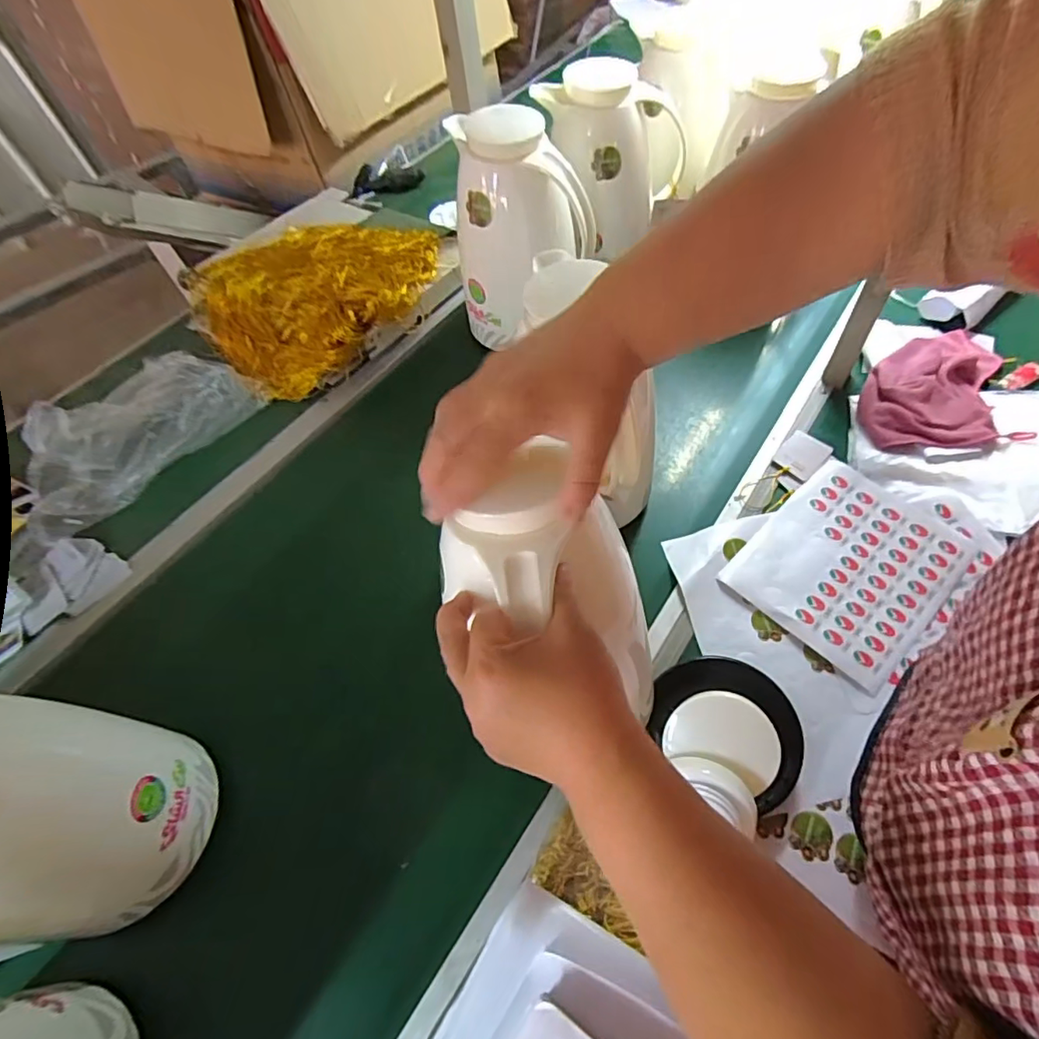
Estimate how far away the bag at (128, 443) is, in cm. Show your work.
Edge pixels: (32, 502), (264, 398)
Physical size ≈ 31.9 cm
Size in the image = sqrt((264 - 32)^2 + (502 - 398)^2) = 254 px
Focal length ≈ 540 px
Depth = focal length * physical size / size in the image = 540 * 31.9 / 254 = 67.8 cm
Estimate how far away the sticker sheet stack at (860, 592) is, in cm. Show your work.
Edge pixels: (779, 507), (942, 632)
Physical size ≈ 22.2 cm
Size in the image = sqrt((942 - 779)^2 + (632 - 507)^2) = 205 px
Depth = focal length * physical size / size in the image = 540 * 22.2 / 205 = 58.5 cm
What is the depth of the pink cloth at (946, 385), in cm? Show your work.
Edge pixels: (863, 434), (1034, 434)
Physical size ≈ 21.8 cm
Size in the image = 1034 - 863 = 171 px
Depth = focal length * physical size / size in the image = 540 * 21.8 / 171 = 68.8 cm
